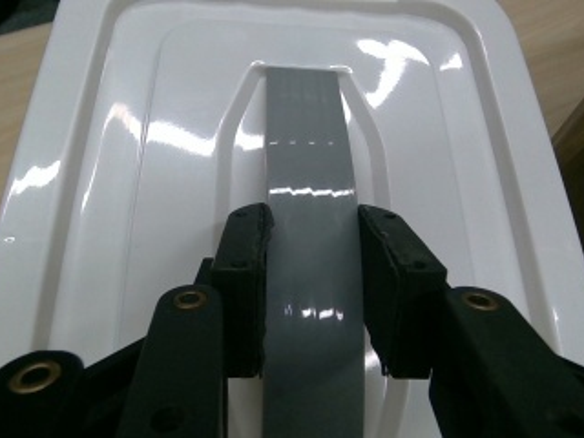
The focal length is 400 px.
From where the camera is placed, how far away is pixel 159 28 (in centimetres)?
14.6

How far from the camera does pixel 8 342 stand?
0.09 m

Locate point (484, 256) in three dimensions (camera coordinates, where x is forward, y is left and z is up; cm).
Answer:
(11.7, -5.6, -1.1)

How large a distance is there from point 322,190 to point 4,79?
0.29m

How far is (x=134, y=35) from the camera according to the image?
141 mm

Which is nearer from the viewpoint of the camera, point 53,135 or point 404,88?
point 53,135

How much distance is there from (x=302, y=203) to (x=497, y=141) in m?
0.08

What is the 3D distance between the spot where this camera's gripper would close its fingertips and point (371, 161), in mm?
36

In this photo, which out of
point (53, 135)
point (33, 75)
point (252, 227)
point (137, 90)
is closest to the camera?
point (252, 227)

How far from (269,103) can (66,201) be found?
6.2 centimetres

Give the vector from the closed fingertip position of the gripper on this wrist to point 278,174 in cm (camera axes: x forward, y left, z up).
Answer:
(-1.4, 0.9, 1.9)

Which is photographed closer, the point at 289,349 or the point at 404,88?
the point at 289,349

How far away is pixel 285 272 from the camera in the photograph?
0.09 meters

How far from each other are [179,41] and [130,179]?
0.06 metres

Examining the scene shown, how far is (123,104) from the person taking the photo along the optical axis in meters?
0.13

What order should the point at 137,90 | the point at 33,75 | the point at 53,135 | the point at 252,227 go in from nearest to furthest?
the point at 252,227 → the point at 53,135 → the point at 137,90 → the point at 33,75

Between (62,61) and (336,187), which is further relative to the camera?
(62,61)

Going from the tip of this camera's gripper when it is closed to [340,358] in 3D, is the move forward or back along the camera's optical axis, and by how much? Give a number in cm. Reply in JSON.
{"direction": "back", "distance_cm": 2.9}

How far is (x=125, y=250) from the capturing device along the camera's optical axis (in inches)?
4.08

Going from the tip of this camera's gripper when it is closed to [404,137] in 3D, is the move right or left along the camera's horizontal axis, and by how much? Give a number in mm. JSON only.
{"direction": "right", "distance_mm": 32}

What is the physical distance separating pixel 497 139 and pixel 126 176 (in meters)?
0.12

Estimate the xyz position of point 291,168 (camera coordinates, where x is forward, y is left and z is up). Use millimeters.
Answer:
(101, 0, 13)

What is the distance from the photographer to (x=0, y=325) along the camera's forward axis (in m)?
0.09

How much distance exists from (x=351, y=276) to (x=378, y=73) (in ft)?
0.30

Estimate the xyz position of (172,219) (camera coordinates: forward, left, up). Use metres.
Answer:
(0.109, 0.033, 0.000)

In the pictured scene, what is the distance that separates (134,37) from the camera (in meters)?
0.14

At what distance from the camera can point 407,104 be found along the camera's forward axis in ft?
0.47
